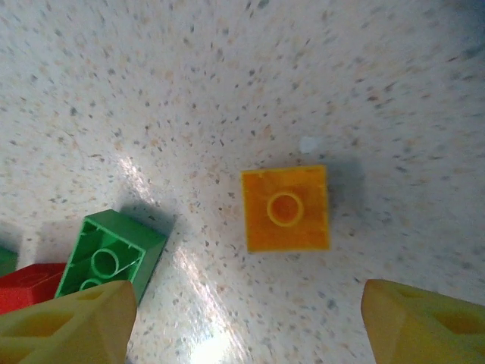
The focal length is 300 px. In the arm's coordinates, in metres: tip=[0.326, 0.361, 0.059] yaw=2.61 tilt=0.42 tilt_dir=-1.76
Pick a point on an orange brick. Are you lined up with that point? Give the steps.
Orange brick: at (286, 208)
Where the gripper would land: (262, 253)
Gap right in the image ~ 0.013 m
Gap up in the image ~ 0.024 m
Image right, in the arm's axes = (cos(yaw), sin(yaw)) = (cos(2.61), sin(2.61)) = (-0.862, 0.507)
Image up, in the arm's axes = (-sin(yaw), cos(yaw)) = (-0.507, -0.862)
Move = gap right * image right + gap up * image up = 0.013 * (-0.862, 0.507) + 0.024 * (-0.507, -0.862) = (-0.023, -0.014) m
Target = tip + move = (0.326, 0.361) + (-0.023, -0.014) = (0.303, 0.347) m
Distance to move = sqrt((-0.023)**2 + (-0.014)**2) = 0.027 m
Lined up (within 0.02 m)? 0.027 >= 0.02, so no
